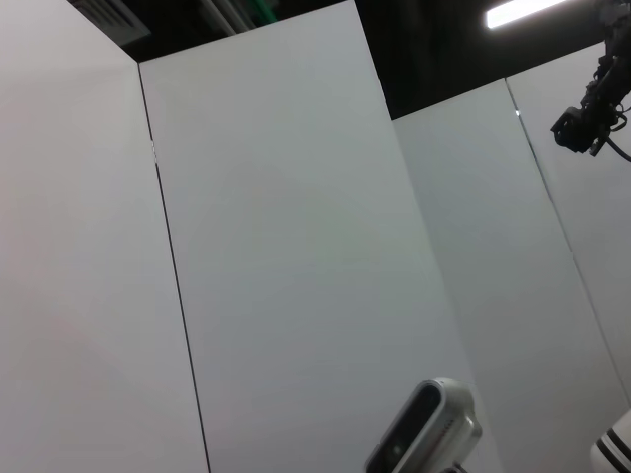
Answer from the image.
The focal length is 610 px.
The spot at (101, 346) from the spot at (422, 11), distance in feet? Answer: 13.3
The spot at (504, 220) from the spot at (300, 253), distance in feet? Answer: 2.4
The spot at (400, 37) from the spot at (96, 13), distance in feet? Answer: 7.2
